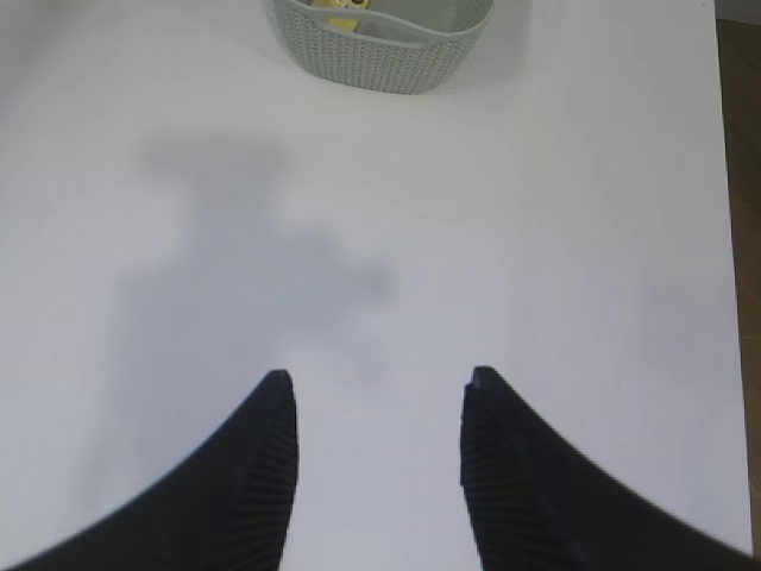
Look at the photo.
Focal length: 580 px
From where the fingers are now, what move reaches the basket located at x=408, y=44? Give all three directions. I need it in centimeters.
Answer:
2.6 right, 4.6 up and 29.8 forward
